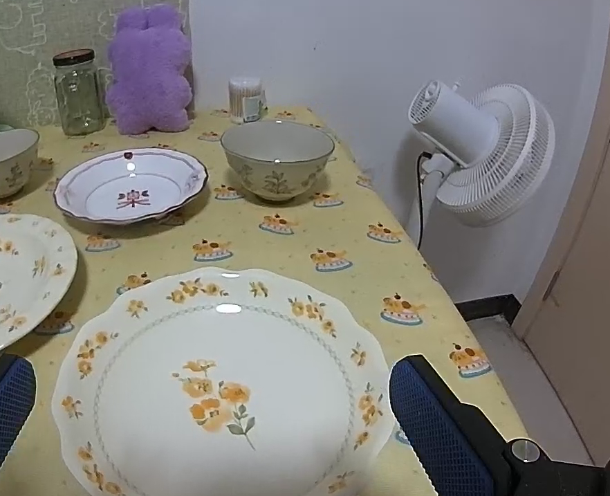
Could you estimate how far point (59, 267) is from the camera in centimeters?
31.7cm
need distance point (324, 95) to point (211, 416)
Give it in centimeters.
68.8cm
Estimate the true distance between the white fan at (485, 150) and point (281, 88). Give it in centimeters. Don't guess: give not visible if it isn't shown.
39.9cm
